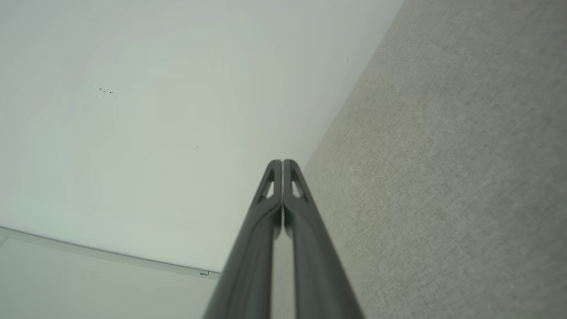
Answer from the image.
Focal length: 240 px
the surface at (x=159, y=97) distance to camera ... 59 cm
line length the surface at (x=149, y=198) to the surface at (x=389, y=255) ... 79 cm
3D distance between the surface at (x=189, y=236) and the surface at (x=344, y=236) ... 78 cm
range to the surface at (x=142, y=66) ... 55 cm
the surface at (x=149, y=198) distance to camera ... 78 cm
